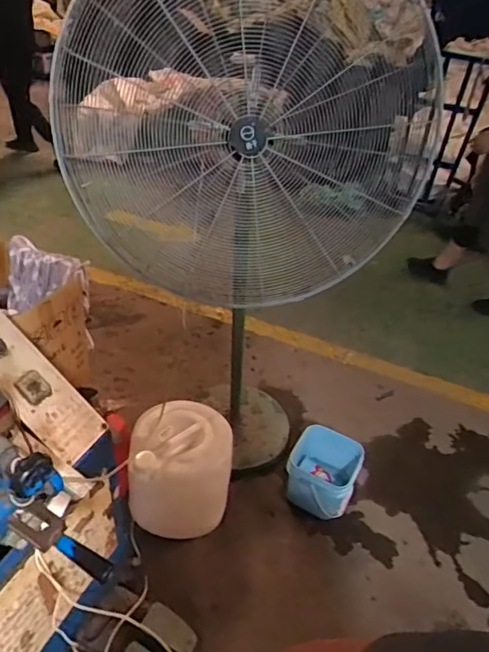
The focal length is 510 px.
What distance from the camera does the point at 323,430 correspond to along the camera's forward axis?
179.1 cm

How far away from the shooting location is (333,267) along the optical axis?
1120mm

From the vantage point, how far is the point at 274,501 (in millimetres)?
1749

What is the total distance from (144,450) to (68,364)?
339mm

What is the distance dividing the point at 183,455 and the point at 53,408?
0.543 meters

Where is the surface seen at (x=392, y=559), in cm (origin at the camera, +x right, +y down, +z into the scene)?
(47.4, 74.7, 164.2)

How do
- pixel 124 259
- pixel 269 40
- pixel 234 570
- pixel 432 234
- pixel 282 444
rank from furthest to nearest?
pixel 432 234 > pixel 282 444 > pixel 234 570 > pixel 124 259 > pixel 269 40

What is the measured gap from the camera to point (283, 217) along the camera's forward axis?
42.26 inches

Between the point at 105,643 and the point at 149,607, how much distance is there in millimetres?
131

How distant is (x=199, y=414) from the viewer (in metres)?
1.558

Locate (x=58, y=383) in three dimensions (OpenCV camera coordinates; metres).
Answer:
(-0.380, 0.117, 1.049)

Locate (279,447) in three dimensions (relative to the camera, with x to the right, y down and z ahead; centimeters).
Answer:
(12.5, 43.4, 182.9)

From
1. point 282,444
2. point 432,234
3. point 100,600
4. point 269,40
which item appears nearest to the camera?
point 269,40

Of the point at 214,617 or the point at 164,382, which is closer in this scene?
the point at 214,617

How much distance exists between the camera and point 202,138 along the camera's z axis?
1016 mm

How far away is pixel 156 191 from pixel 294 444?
109.5 centimetres

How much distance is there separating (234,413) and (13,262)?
0.894 meters

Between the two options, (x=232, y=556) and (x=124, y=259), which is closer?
(x=124, y=259)

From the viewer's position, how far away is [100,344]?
2365mm

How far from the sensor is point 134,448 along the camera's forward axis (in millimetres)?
1494

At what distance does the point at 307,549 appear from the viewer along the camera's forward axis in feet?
5.318

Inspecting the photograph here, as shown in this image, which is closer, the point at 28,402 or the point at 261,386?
the point at 28,402

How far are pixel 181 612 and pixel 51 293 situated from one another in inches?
39.27
